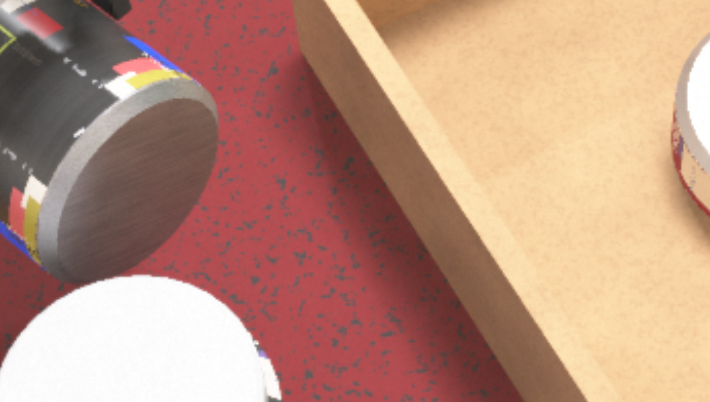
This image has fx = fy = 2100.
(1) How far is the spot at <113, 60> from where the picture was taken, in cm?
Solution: around 63.2 centimeters
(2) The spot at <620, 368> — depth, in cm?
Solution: around 71.7 centimeters
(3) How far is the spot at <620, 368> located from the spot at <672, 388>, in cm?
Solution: around 1.9 centimeters
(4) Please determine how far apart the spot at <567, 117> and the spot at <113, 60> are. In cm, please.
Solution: around 20.3 centimeters
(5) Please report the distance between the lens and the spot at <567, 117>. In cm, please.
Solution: around 76.7 centimeters
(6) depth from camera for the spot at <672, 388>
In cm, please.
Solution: around 71.2 centimeters
